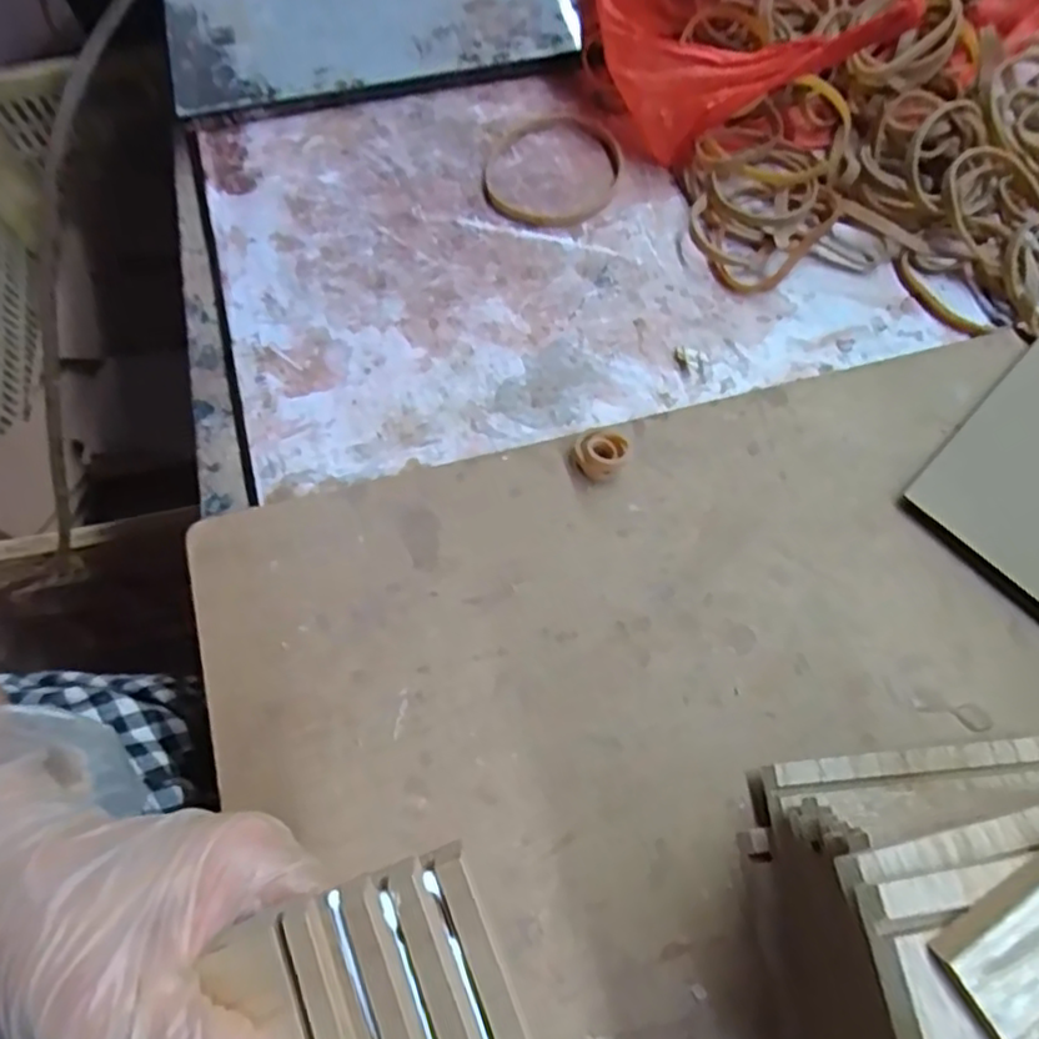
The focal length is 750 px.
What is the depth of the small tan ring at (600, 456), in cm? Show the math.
Edges: (572, 452), (628, 452)
Physical size ~ 2.3 cm
Apparent size = 628 - 572 = 56 px
Distance from the camera = focal length * physical size / apparent size = 750 * 2.3 / 56 = 30.8 cm
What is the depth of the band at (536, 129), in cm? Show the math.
Edges: (481, 170), (621, 170)
Physical size ~ 6.8 cm
Apparent size = 621 - 481 = 140 px
Distance from the camera = focal length * physical size / apparent size = 750 * 6.8 / 140 = 36.4 cm
